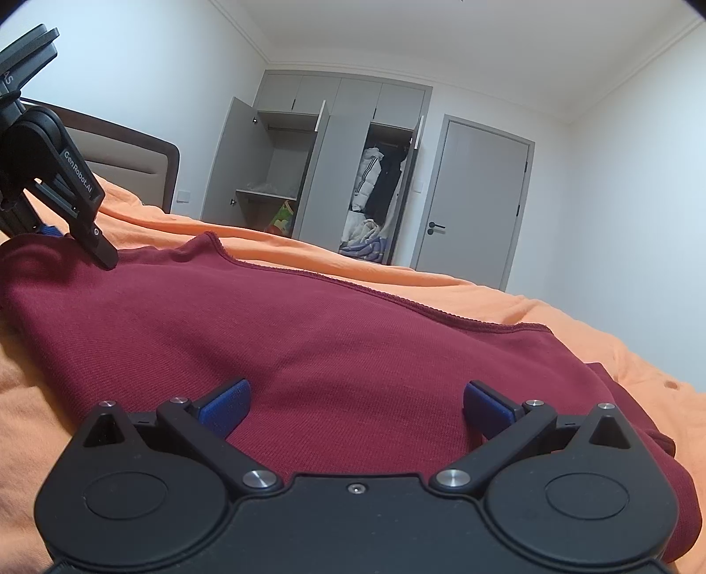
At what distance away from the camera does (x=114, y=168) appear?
1318mm

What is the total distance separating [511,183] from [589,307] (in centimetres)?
132.1

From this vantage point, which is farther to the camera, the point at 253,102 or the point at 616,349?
the point at 253,102

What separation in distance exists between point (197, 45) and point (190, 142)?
0.810 m

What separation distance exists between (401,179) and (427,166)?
263 millimetres

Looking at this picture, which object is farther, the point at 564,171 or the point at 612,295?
the point at 564,171

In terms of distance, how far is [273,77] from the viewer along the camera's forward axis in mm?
2620

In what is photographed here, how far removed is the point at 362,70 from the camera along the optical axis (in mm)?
2519

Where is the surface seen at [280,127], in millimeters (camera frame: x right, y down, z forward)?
(-818, -1881, 3073)

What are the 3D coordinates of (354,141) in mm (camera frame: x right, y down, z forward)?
(-33, -1431, 2645)

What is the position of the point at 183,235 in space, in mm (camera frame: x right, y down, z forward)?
(-355, -143, 598)

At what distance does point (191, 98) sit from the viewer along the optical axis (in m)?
1.900

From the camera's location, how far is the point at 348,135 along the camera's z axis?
2.642 m

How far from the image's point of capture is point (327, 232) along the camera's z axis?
9.260 feet

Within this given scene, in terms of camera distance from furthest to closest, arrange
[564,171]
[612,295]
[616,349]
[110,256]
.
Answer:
[564,171]
[612,295]
[616,349]
[110,256]

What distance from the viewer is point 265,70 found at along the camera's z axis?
2.600 meters

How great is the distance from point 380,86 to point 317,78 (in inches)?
24.16

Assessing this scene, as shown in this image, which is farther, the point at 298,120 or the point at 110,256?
the point at 298,120

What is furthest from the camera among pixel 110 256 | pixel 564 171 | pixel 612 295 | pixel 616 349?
pixel 564 171

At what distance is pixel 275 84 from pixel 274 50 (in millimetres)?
394

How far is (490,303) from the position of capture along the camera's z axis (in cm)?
61.5

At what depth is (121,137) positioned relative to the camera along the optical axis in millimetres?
1309

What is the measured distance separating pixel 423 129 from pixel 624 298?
82.97 inches
